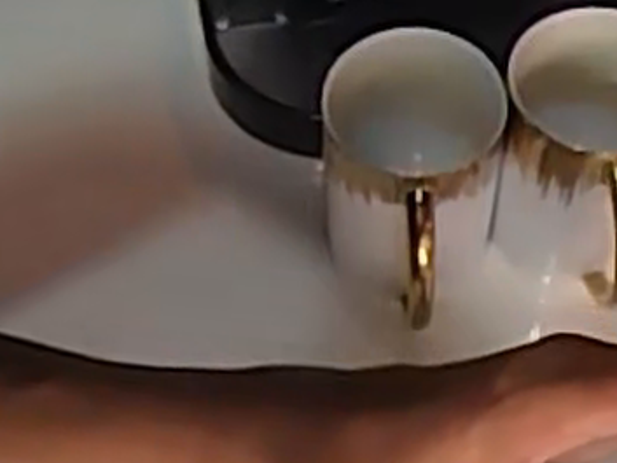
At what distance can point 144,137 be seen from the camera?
63.0 cm

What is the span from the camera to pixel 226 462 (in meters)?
0.360

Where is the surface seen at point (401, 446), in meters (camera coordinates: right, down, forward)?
(0.022, 0.052, 0.328)

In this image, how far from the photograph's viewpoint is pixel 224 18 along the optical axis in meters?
0.626

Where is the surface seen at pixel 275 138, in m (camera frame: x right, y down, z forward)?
(-0.015, -0.042, 0.621)

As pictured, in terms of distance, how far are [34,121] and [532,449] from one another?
38.0 cm

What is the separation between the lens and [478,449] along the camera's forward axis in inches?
12.50

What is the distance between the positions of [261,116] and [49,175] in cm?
9.8

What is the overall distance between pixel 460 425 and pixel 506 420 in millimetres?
12

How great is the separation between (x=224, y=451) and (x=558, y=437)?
0.310ft

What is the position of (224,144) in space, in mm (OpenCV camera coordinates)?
(-38, -40, 627)

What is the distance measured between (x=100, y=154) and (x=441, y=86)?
0.571ft

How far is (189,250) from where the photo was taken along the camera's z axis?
0.609 meters

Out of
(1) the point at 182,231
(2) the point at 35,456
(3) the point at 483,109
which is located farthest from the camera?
(1) the point at 182,231

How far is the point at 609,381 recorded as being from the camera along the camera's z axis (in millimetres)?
301

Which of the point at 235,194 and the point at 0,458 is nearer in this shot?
the point at 0,458

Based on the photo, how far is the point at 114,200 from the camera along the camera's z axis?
61.7 centimetres

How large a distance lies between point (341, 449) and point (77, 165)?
31.9cm

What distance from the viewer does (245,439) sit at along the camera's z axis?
0.356 metres

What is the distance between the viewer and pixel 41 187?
0.616 metres

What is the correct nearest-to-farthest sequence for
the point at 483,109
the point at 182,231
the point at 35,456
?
1. the point at 35,456
2. the point at 483,109
3. the point at 182,231

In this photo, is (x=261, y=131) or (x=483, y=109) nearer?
(x=483, y=109)

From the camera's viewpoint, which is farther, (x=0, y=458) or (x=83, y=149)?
(x=83, y=149)
